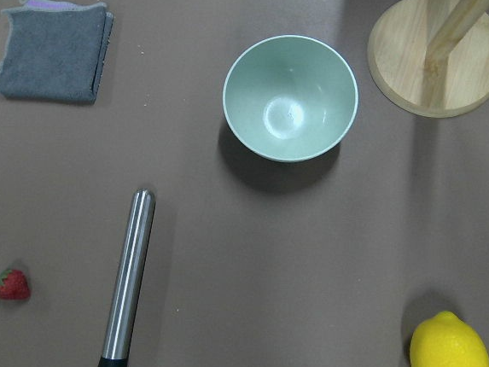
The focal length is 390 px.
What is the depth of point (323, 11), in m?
0.472
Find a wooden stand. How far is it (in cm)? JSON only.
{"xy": [436, 51], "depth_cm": 42.4}
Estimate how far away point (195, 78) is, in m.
0.464
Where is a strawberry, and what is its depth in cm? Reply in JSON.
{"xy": [9, 286], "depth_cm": 40.2}
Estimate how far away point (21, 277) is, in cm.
41.4
